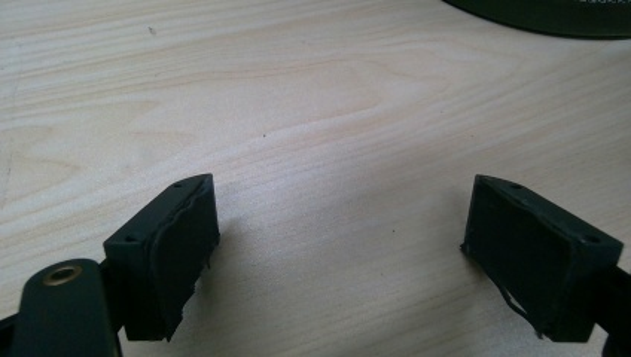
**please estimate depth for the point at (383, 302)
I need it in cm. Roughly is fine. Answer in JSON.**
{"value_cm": 10}

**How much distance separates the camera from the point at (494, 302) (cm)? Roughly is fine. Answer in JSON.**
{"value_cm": 10}

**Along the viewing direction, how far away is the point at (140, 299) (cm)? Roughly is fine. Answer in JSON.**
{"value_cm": 6}

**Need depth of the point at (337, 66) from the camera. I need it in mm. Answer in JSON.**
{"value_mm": 142}

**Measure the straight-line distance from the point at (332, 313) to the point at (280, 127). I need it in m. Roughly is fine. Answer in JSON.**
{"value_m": 0.07}

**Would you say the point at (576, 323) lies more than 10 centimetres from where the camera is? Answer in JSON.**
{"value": false}

